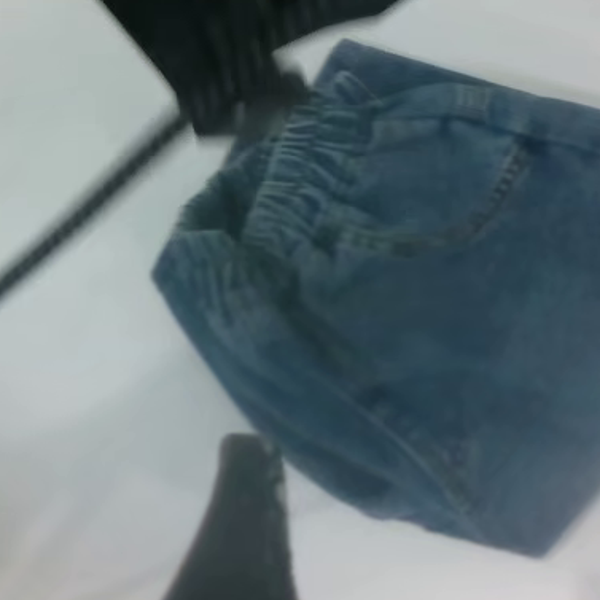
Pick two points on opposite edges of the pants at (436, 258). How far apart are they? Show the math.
Actual span ≈ 23.7 cm
Endpoints: (367, 512), (485, 81)
Apparent span = √((485 - 367)² + (512 - 81)²) = 447 px
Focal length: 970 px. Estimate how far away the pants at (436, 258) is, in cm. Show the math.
Depth = focal length × actual span / apparent span = 970 × 23.7 / 447 = 51.4 cm
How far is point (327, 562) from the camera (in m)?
0.505
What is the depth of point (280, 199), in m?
0.532
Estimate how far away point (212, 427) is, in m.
0.553
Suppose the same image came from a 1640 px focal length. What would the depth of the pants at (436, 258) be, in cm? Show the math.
Depth = focal length × actual span / apparent span = 1640 × 23.7 / 447 = 87.0 cm
